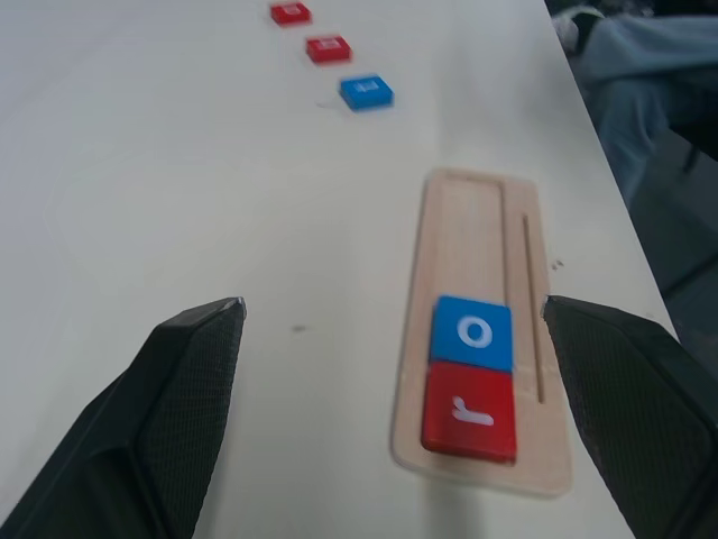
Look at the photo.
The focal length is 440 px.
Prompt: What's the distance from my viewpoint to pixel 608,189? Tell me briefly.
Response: 259 millimetres or so.

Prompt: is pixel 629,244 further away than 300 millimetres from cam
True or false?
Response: false

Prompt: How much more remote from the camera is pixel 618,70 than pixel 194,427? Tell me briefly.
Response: It's 813 millimetres deeper.

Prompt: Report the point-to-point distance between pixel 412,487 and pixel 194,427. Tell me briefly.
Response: Around 98 millimetres, point to point.

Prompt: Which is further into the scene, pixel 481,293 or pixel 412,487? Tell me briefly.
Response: Pixel 481,293 is deeper.

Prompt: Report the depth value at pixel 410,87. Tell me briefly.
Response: Maybe 330 millimetres.

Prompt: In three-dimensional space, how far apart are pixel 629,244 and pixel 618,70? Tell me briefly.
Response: About 858 millimetres, straight-line.

